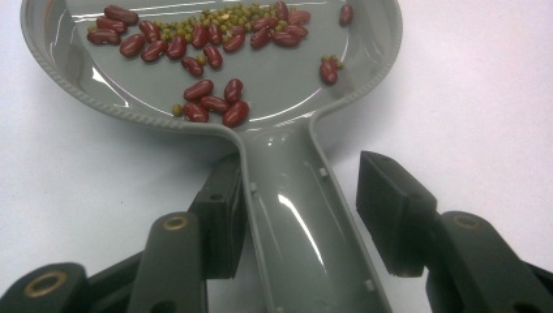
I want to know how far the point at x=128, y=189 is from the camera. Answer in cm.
Along the camera's viewing axis, the point at x=128, y=189 is 11.7 cm out.
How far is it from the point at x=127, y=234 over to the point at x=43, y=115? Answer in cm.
Measured point to point, the point at x=127, y=234 and the point at x=43, y=115 are 7.4 cm apart.
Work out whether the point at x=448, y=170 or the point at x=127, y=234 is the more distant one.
Of the pair the point at x=448, y=170 and the point at x=127, y=234, the one farther out is the point at x=448, y=170.
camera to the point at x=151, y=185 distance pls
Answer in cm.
The point at x=151, y=185 has a depth from the camera of 11.9 cm.
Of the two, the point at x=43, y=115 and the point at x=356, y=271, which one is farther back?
In this photo, of the point at x=43, y=115 and the point at x=356, y=271, the more distant one is the point at x=43, y=115.
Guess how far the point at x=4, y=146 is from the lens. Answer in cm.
The camera is separated from the point at x=4, y=146 by 12.3 cm.
